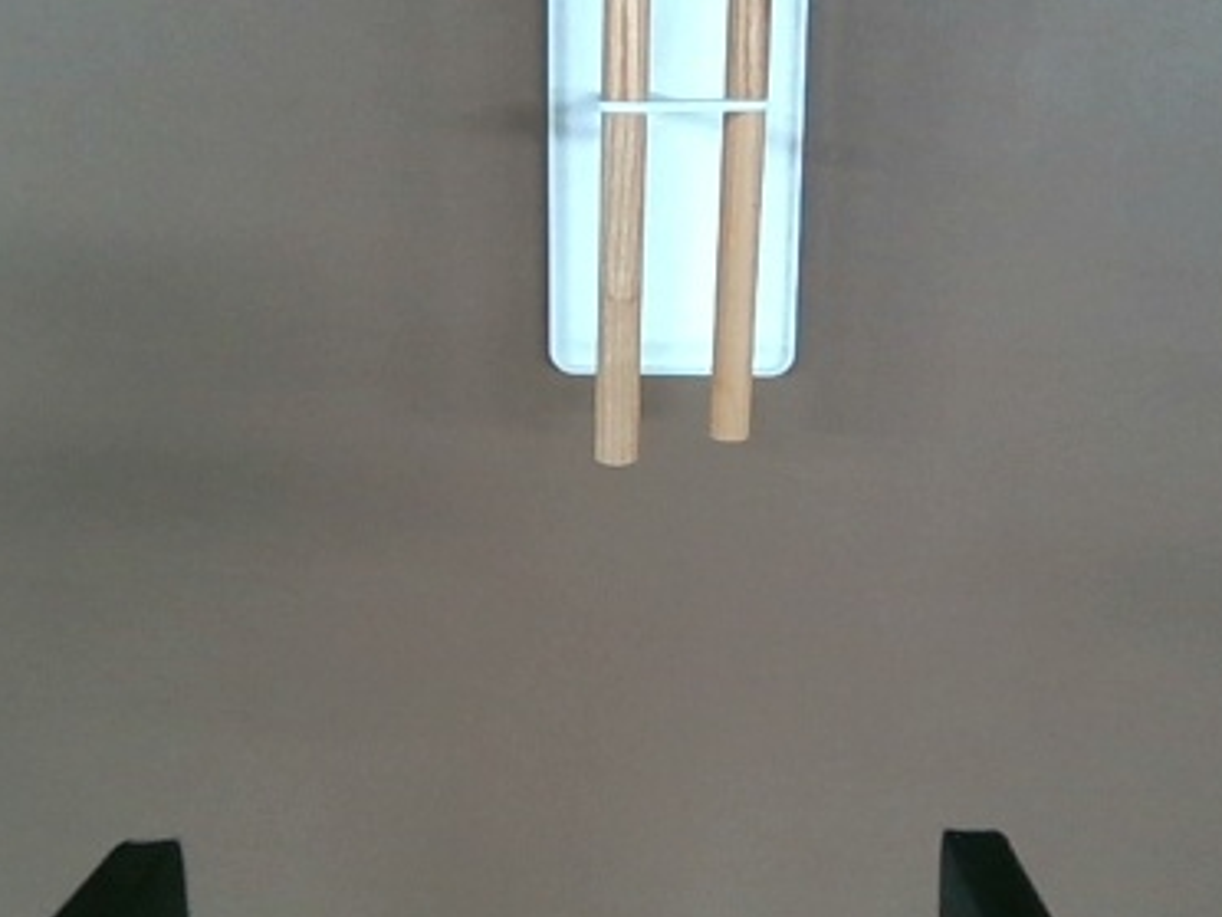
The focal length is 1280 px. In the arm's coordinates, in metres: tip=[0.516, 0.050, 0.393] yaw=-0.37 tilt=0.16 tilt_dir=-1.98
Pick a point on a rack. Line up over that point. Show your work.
Rack: at (681, 70)
Where the gripper would land: (622, 372)
Gap right in the image ≈ 0.024 m
Gap up in the image ≈ 0.096 m
Image right, in the arm's axes = (cos(yaw), sin(yaw)) = (cos(-0.37), sin(-0.37)) = (0.932, -0.362)
Image up, in the arm's axes = (-sin(yaw), cos(yaw)) = (0.362, 0.932)
Move = gap right * image right + gap up * image up = 0.024 * (0.932, -0.362) + 0.096 * (0.362, 0.932) = (0.057, 0.081) m
Goal = tip + move = (0.516, 0.050) + (0.057, 0.081) = (0.573, 0.131) m
Length of the move = sqrt(0.057^2 + 0.081^2) = 0.099 m
Lined up before moving (within 0.02 m)? 0.099 >= 0.02, so no
